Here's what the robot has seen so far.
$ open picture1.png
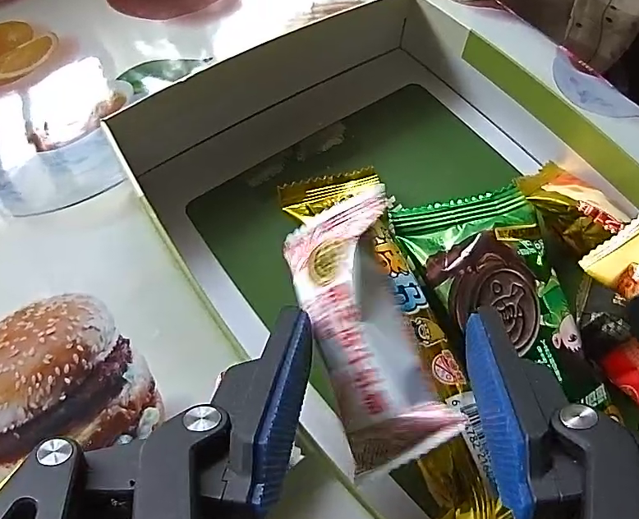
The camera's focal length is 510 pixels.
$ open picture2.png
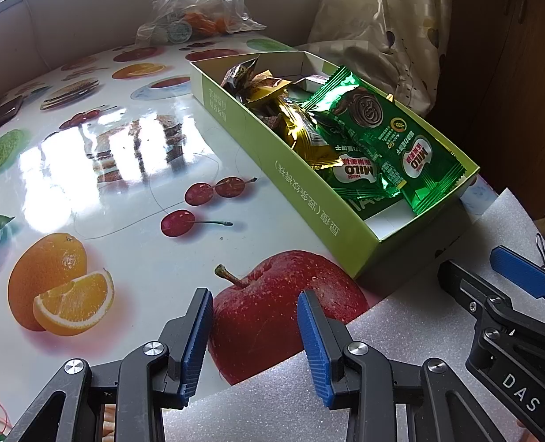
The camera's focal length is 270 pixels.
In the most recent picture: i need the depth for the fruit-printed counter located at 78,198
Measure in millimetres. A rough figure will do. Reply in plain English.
The fruit-printed counter located at 78,198 has a depth from the camera of 153 mm.
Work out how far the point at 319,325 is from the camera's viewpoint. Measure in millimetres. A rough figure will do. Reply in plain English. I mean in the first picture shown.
Measured from the camera, the point at 319,325 is 127 mm away.
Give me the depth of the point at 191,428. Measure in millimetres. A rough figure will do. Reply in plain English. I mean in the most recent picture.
The point at 191,428 sits 82 mm from the camera.
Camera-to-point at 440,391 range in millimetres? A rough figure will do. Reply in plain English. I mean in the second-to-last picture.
The depth of the point at 440,391 is 125 mm.
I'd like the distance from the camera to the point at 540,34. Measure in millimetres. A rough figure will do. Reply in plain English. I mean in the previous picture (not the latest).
The point at 540,34 is at a depth of 243 mm.
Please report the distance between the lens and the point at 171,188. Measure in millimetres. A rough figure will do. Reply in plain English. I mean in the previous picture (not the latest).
The distance between the lens and the point at 171,188 is 185 mm.
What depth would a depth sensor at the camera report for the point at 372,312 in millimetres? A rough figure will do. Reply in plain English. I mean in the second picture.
The estimated depth of the point at 372,312 from the camera is 123 mm.
